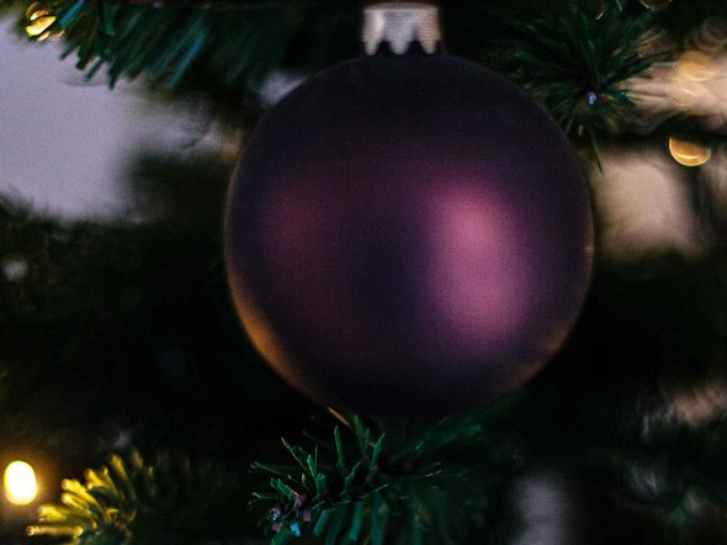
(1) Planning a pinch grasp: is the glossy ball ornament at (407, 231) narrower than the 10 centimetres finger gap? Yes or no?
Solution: Yes.
